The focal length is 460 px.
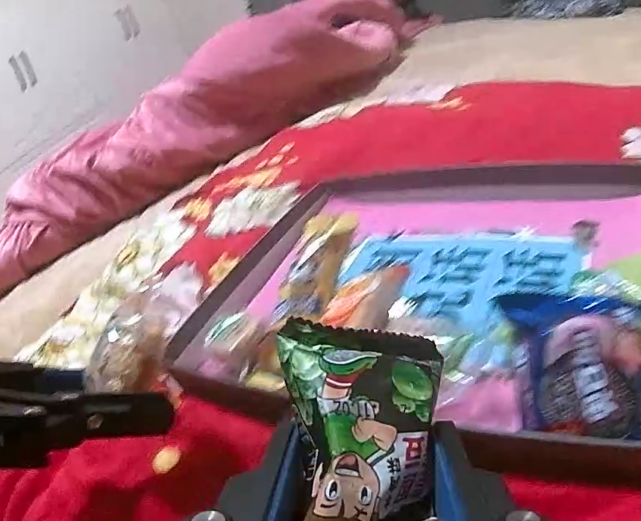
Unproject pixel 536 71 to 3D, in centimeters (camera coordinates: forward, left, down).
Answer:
(68.3, -36.0, -34.0)

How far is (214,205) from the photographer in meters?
0.510

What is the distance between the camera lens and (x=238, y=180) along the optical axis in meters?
0.590

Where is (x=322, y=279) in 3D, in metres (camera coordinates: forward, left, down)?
(0.265, -0.001, 0.011)

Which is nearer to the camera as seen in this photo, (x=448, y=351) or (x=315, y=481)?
(x=315, y=481)

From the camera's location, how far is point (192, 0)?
2540 mm

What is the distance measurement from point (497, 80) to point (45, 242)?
845 millimetres

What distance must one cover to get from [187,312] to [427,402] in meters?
0.316

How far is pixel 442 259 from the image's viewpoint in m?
0.298

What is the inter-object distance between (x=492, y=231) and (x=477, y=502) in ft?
0.834

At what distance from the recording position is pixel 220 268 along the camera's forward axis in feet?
1.280

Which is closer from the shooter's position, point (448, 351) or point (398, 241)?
point (448, 351)

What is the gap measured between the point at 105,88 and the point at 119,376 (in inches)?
107.31

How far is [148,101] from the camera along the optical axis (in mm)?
812

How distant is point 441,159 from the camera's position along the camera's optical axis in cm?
44.7

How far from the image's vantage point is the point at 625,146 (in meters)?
0.349

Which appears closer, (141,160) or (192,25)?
(141,160)
